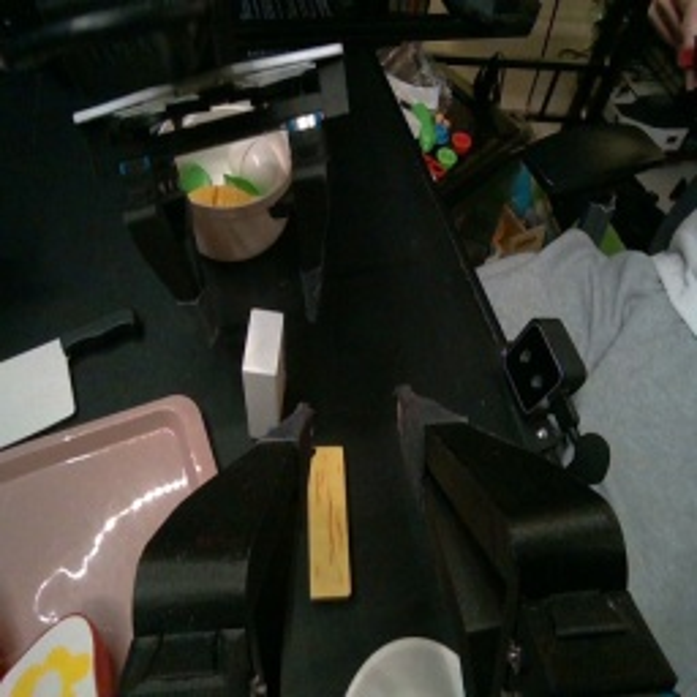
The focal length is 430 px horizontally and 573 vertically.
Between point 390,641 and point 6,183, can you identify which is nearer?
point 390,641

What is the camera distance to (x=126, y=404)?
32.1 cm

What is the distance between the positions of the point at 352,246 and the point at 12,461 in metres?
0.293

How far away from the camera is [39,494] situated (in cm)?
28.4

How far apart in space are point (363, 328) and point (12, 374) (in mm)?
274

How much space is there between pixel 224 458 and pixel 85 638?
113 millimetres

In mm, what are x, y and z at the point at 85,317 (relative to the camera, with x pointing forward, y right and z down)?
(349, -218, -21)

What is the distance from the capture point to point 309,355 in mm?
353

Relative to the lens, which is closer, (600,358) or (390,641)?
(390,641)

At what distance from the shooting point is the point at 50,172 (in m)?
0.411

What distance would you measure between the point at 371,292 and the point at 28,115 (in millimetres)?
388

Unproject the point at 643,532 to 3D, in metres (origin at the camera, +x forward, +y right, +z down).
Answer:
(0.353, 0.245, 0.113)

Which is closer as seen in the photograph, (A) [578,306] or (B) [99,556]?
(B) [99,556]

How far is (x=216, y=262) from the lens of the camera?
386 millimetres

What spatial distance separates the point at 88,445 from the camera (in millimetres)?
299

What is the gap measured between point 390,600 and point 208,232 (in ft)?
0.834

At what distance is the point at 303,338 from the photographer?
0.360 metres

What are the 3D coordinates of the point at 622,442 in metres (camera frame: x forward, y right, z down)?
(0.382, 0.245, 0.061)

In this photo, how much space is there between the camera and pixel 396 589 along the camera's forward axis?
28.3 centimetres

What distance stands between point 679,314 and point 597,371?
0.340 ft

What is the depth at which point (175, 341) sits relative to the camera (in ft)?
1.139
